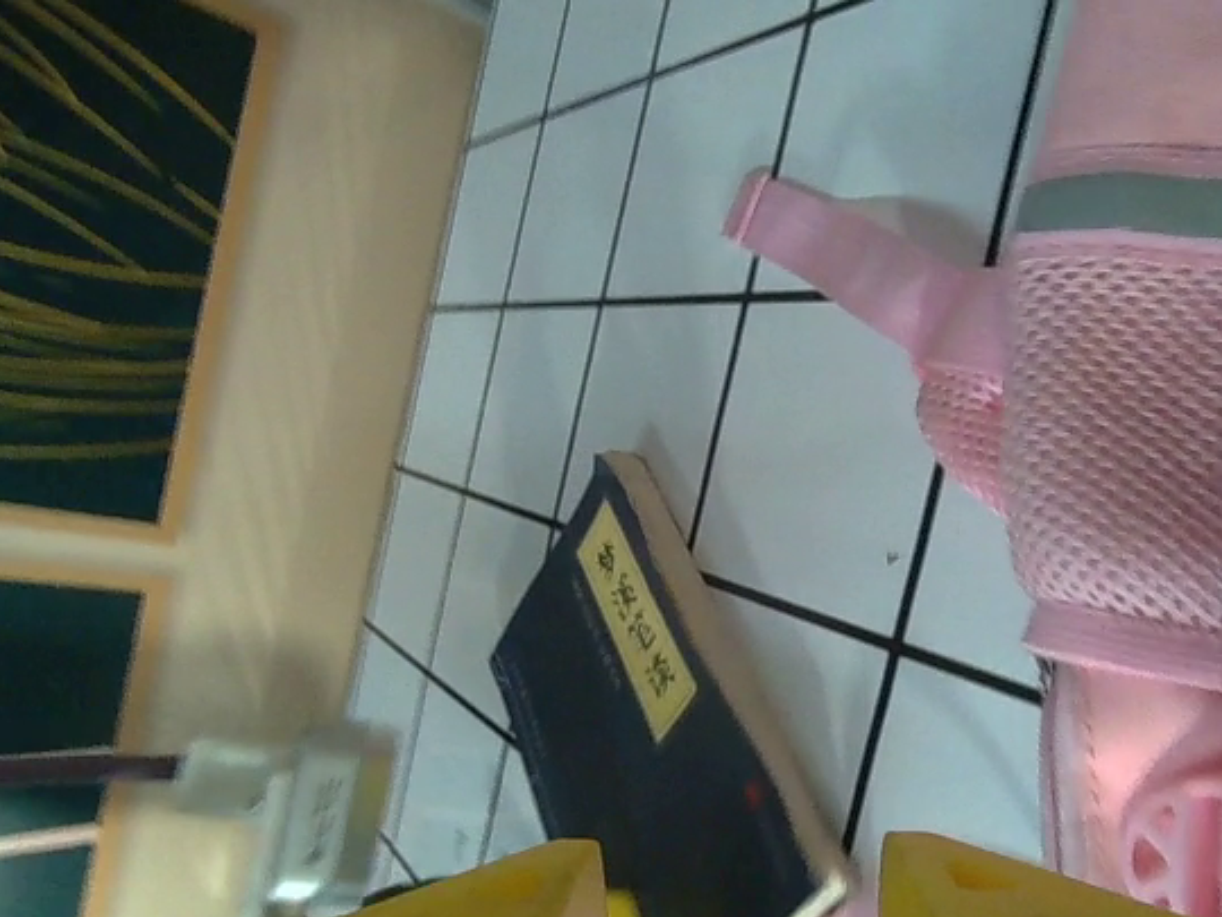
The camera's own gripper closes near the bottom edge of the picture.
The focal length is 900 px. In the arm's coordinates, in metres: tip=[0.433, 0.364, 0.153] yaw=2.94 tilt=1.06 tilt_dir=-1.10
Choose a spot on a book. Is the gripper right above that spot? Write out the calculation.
Book: pixel (652, 703)
Where the gripper would land: (1143, 852)
Gap right in the image: about -0.177 m
Gap up in the image: about 0.047 m
Image right, in the arm's axes = (cos(yaw), sin(yaw)) = (cos(2.94), sin(2.94)) = (-0.980, 0.200)
Image up, in the arm's axes = (-sin(yaw), cos(yaw)) = (-0.200, -0.980)
Move = gap right * image right + gap up * image up = -0.177 * (-0.980, 0.200) + 0.047 * (-0.200, -0.980) = (0.164, -0.081) m
Goal = tip + move = (0.433, 0.364) + (0.164, -0.081) = (0.597, 0.283) m
Length of the move = sqrt(0.164^2 + (-0.081)^2) = 0.183 m
Lined up (within 0.02 m)? 0.183 >= 0.02, so no
